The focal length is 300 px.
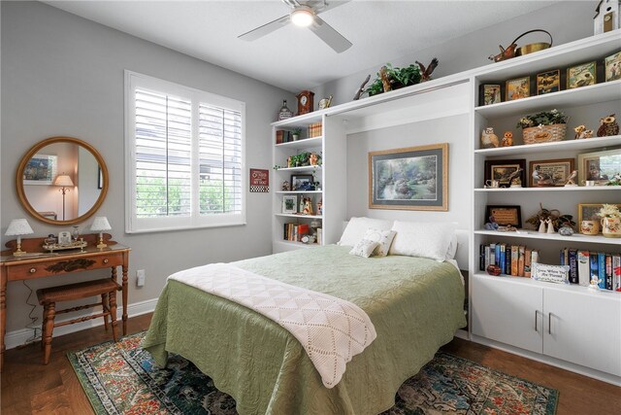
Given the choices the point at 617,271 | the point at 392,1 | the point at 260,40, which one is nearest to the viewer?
the point at 617,271

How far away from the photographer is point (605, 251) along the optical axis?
7.55ft

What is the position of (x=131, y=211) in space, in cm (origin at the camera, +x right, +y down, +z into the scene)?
(-179, 4, 303)

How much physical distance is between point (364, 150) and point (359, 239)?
3.94ft

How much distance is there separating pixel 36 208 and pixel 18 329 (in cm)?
100

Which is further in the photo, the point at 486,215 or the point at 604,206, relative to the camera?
the point at 486,215

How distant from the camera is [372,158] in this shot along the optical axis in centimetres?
370

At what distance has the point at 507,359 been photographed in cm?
231

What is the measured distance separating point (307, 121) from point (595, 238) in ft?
10.4

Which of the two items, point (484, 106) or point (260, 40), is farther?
point (260, 40)

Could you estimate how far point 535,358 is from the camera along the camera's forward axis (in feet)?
7.54

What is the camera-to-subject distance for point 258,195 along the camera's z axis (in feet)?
13.7

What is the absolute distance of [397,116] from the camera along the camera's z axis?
347 cm

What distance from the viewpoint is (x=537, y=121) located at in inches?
94.3

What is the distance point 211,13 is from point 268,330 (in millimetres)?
2600

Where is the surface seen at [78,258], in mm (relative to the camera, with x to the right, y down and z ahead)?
(-1839, 399, 2398)

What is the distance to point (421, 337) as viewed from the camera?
1.92m

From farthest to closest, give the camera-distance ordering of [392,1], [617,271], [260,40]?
[260,40] → [392,1] → [617,271]

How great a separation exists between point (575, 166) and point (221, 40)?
11.0 feet

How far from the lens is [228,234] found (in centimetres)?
385

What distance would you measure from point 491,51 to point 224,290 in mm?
3091

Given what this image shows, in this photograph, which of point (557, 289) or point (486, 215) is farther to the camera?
point (486, 215)

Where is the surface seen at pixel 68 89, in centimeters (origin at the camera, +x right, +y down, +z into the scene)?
(-214, -104, 268)
